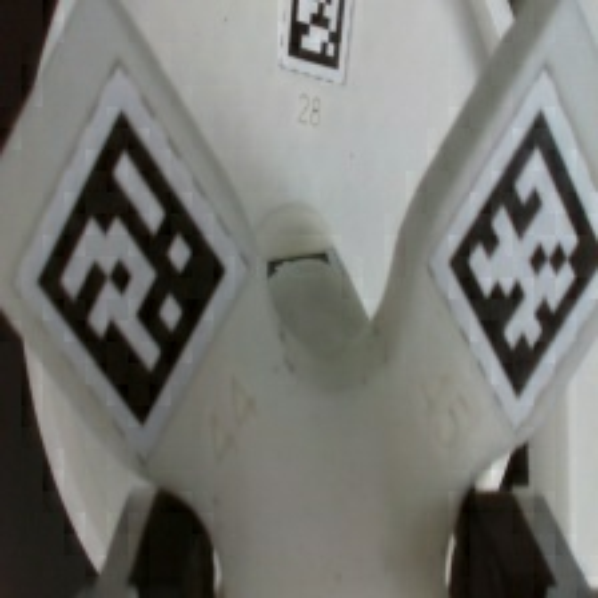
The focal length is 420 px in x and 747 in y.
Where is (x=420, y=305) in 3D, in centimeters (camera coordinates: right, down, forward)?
(1.8, 0.1, 6.5)

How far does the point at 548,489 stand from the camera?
0.626 ft

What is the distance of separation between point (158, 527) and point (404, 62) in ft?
0.446

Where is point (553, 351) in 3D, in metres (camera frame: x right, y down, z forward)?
(0.039, 0.005, 0.066)

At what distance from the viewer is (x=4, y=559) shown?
187mm

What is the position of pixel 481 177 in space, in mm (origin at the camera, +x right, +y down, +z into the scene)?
(26, -9, 61)

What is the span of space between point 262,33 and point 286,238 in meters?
0.045

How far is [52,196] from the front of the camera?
0.058 m

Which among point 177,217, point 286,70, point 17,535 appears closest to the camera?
point 177,217

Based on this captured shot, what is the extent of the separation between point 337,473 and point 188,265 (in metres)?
0.031

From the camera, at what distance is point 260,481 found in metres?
0.071

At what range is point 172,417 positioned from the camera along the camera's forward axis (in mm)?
66

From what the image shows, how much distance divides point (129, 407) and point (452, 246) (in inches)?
1.99

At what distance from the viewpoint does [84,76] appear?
56 millimetres

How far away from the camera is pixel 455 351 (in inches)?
2.62

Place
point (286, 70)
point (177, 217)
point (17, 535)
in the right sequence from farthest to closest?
1. point (17, 535)
2. point (286, 70)
3. point (177, 217)

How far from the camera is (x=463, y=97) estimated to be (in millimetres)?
170

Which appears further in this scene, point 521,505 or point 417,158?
point 417,158

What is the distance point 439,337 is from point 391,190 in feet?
0.370

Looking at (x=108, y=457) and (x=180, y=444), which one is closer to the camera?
(x=180, y=444)

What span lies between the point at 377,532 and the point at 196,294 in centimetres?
3.8

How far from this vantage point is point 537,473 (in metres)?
0.198
